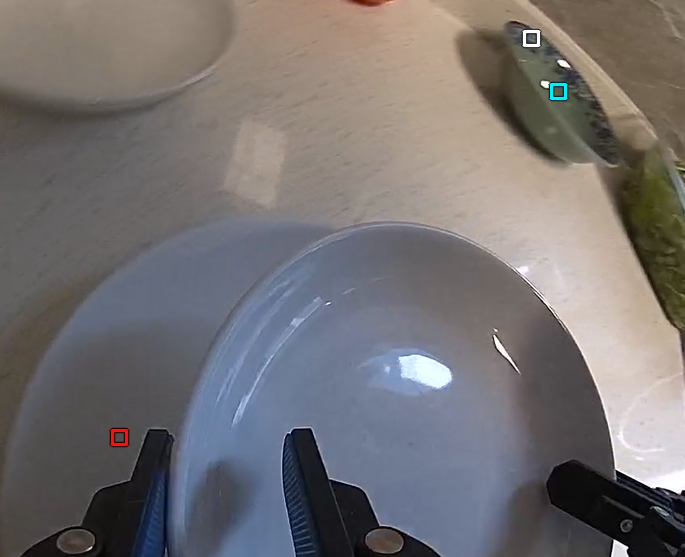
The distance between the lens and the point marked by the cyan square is 42.5 cm.
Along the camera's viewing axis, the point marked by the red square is 15.3 cm out.
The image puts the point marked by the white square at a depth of 40.1 cm.
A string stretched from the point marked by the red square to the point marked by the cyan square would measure 45.8 cm.
